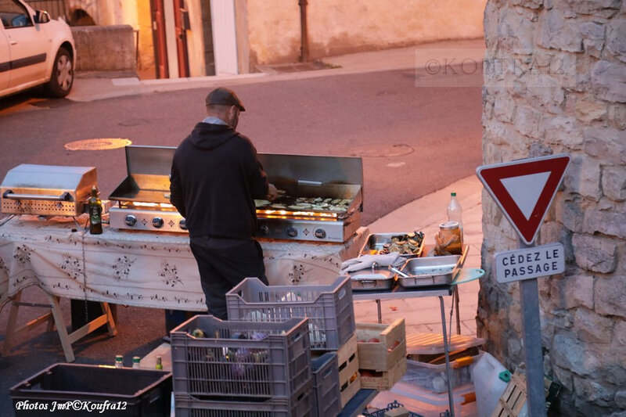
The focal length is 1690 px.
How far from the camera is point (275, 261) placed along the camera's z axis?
11.5m

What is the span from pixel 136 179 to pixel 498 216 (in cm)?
347

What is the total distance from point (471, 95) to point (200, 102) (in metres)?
4.46

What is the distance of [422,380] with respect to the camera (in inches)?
423

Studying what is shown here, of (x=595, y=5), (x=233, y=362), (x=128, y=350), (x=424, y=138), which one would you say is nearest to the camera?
(x=233, y=362)

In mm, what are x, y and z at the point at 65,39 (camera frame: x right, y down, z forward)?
(-4189, -2859, 28602)

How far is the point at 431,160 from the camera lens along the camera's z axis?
2149 centimetres

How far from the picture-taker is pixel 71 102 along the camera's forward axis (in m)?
28.3

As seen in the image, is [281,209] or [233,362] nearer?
[233,362]

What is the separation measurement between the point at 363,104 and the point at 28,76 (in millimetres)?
5330

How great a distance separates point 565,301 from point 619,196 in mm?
968

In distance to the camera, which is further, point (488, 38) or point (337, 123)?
point (337, 123)

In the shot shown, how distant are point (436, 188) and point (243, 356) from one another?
12.4 metres

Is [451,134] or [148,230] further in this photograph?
[451,134]

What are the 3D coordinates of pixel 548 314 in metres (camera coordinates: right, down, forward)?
(1.35, 0.60, 9.64)

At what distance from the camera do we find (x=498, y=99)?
34.8 ft

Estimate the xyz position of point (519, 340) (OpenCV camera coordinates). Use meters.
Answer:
(1.26, 0.81, 10.33)

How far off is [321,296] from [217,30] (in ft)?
91.8

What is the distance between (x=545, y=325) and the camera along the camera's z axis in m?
9.73

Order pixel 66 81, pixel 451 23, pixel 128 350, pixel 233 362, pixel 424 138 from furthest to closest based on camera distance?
pixel 451 23, pixel 66 81, pixel 424 138, pixel 128 350, pixel 233 362

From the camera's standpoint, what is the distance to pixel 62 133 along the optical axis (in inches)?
968

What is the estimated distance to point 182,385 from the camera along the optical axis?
295 inches

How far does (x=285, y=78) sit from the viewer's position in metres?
30.8
